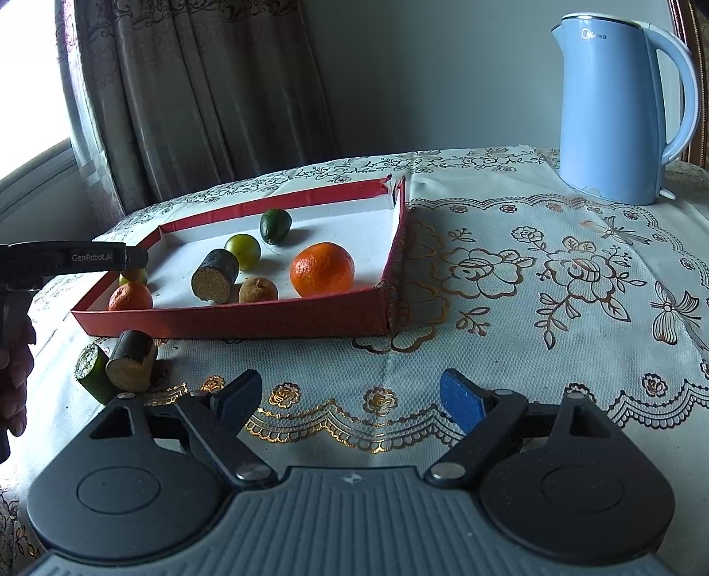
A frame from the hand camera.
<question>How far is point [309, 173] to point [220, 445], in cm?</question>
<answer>52.4 centimeters</answer>
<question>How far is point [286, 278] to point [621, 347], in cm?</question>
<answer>24.8 centimeters</answer>
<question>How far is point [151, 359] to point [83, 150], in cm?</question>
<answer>84.1 centimeters</answer>
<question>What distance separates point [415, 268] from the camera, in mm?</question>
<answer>Approximately 246 millimeters.</answer>
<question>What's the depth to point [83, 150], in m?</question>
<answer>It's roughly 0.613 meters from the lens.</answer>
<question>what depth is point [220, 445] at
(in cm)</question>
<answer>Approximately 6.5 centimeters.</answer>
